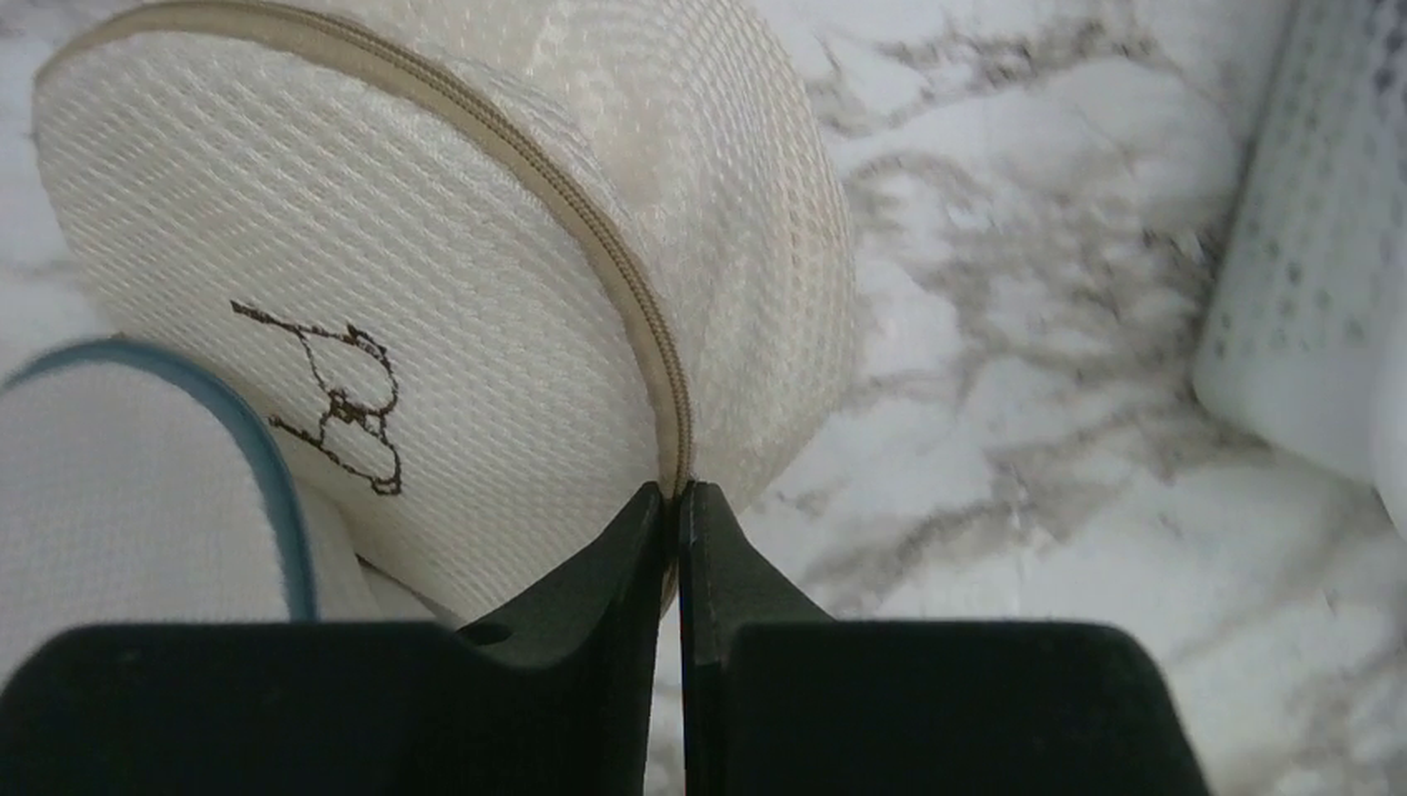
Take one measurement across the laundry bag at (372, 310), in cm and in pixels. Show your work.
Actual size ~ 18.4 cm
Endpoints: (102, 310), (853, 310)
Size in pixels = 853 - 102 = 751 px
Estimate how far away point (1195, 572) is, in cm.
26.8
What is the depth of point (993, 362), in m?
0.25
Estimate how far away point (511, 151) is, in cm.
12.4
